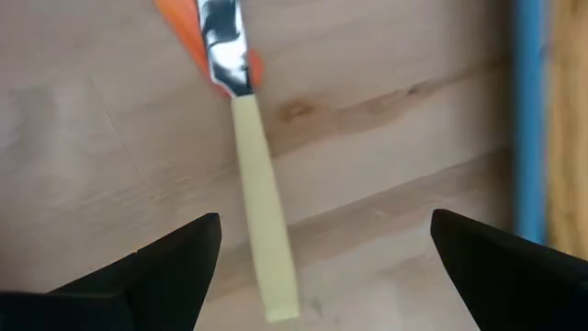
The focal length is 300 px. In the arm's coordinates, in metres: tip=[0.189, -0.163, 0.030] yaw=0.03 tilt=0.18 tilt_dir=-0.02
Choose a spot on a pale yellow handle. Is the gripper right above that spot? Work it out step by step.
Pale yellow handle: pixel (254, 176)
Spot straight below the gripper: (295, 166)
Error right in the image ~ -0.024 m
Error up in the image ~ 0.002 m
Image right, in the arm's axes = (cos(yaw), sin(yaw)) = (cos(0.03), sin(0.03)) = (1.000, 0.030)
Image up, in the arm's axes = (-sin(yaw), cos(yaw)) = (-0.030, 1.000)
Move = error right * image right + error up * image up = -0.024 * (1.000, 0.030) + 0.002 * (-0.030, 1.000) = (-0.024, 0.001) m
New position = tip + move = (0.189, -0.163) + (-0.024, 0.001) = (0.165, -0.162) m
Length of the move = sqrt((-0.024)**2 + 0.001**2) = 0.024 m
Lined up (within 0.02 m)? 0.024 >= 0.02, so no
